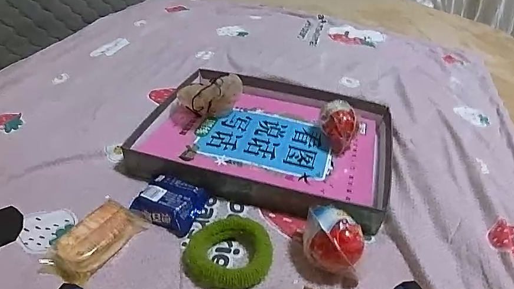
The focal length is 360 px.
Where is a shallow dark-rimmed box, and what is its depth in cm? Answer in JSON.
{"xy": [355, 182], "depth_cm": 40.9}
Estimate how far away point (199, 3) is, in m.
0.94
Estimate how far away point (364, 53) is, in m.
0.70
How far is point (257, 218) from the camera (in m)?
0.37
